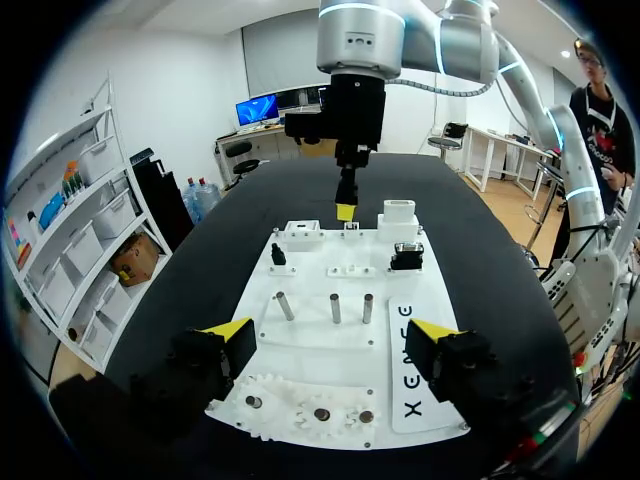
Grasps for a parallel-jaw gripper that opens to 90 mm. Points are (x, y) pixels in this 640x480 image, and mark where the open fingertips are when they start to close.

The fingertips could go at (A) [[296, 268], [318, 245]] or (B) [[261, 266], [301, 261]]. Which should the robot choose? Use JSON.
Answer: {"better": "B", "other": "misses"}

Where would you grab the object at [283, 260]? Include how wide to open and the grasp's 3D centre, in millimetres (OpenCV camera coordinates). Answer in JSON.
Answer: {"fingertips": [[267, 262], [295, 264]], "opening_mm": 40, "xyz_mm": [-64, 25, 272]}

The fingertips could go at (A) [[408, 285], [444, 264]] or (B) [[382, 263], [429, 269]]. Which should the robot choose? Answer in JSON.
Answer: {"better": "B", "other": "slips"}

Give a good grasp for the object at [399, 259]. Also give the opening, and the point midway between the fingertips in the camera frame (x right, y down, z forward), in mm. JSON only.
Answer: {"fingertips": [[393, 253], [419, 278]], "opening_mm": 53, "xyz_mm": [94, 25, 246]}

